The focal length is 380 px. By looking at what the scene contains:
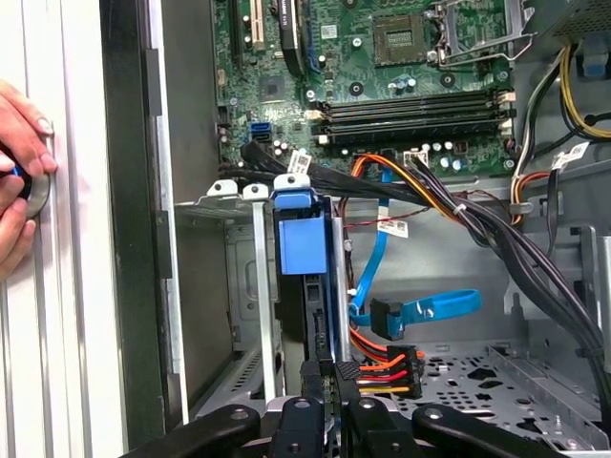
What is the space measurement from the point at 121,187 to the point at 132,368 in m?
0.083

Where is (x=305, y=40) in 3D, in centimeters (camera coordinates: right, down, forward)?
(0.1, -14.5, 28.4)

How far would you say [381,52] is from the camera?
1.038 feet

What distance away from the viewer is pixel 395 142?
310 millimetres

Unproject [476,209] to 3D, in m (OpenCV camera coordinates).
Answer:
(0.118, -0.016, 0.257)

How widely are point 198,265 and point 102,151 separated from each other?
18.3 cm

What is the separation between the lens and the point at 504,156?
12.10 inches

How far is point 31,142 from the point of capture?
0.338m

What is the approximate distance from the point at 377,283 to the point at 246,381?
5.68 inches

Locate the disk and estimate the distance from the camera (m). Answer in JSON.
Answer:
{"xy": [304, 239], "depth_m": 0.181}

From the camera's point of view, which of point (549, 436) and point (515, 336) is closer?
point (549, 436)

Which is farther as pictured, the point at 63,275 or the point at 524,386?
the point at 63,275

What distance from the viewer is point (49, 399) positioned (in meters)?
0.364

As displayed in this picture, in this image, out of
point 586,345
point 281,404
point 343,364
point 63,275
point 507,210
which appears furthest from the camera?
point 63,275

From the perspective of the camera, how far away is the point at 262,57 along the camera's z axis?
0.326 m

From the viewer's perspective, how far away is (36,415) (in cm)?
36.6

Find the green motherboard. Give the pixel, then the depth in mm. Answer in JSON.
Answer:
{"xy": [382, 95], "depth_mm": 317}

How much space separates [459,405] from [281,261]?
15.0 cm

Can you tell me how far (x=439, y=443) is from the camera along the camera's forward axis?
0.324ft
